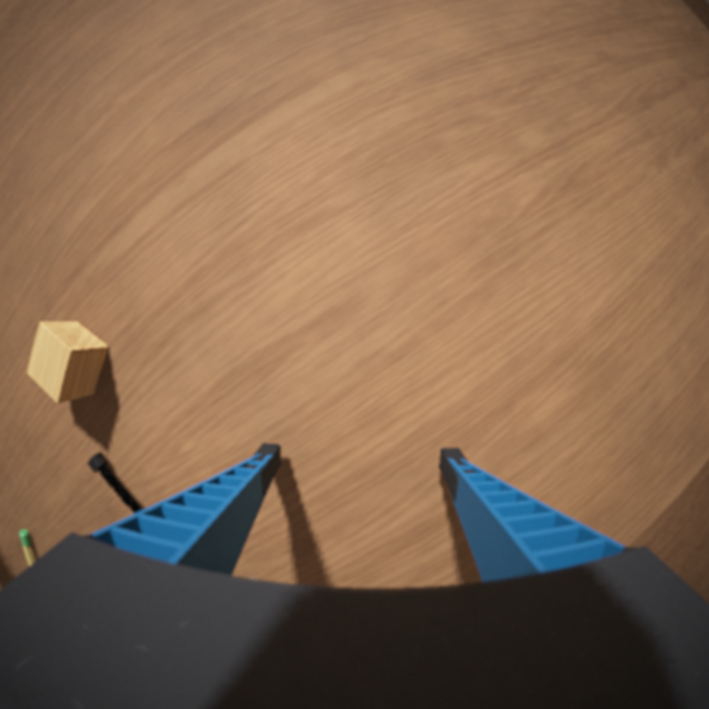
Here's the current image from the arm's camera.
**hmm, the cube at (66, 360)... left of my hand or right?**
left

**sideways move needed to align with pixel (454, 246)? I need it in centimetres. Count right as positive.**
5

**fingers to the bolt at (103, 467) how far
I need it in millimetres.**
153

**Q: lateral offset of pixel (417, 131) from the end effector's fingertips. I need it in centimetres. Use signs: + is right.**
3

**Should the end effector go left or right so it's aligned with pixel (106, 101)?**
left

